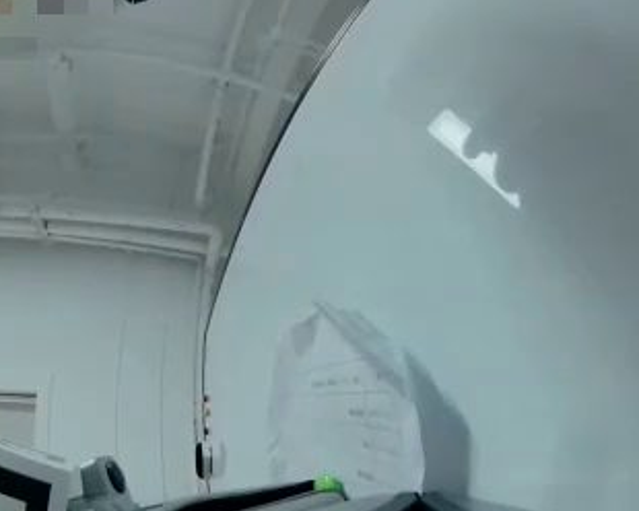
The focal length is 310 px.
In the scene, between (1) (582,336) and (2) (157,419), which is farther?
(2) (157,419)

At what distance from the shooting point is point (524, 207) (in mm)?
88

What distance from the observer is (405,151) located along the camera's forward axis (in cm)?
16.1

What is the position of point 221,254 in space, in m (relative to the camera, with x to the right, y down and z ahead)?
(-0.730, -0.023, 2.448)

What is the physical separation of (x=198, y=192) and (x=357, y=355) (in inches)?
90.77

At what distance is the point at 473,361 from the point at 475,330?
0.42 inches

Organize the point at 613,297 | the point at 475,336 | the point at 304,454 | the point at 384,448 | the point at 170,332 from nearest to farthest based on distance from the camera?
1. the point at 613,297
2. the point at 475,336
3. the point at 384,448
4. the point at 304,454
5. the point at 170,332

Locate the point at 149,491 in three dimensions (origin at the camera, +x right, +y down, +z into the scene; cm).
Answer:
(-115.0, 131.6, 154.8)

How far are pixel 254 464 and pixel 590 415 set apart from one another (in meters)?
0.375

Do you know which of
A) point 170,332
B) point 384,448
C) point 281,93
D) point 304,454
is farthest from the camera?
point 170,332

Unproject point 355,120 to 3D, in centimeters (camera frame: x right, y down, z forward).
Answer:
(2.2, -9.8, 23.0)

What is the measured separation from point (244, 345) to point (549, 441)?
405mm

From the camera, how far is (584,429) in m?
0.051

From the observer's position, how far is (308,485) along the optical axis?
0.483 ft

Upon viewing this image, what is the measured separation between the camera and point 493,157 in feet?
0.347

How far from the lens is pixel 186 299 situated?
238.8 centimetres

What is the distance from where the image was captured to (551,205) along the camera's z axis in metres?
0.079

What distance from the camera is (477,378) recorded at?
0.285 ft

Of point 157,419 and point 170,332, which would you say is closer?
point 157,419

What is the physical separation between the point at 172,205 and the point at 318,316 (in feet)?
8.752

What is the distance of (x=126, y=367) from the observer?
1.973 m

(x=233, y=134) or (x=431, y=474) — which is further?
(x=233, y=134)

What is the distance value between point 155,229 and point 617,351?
8.769 feet
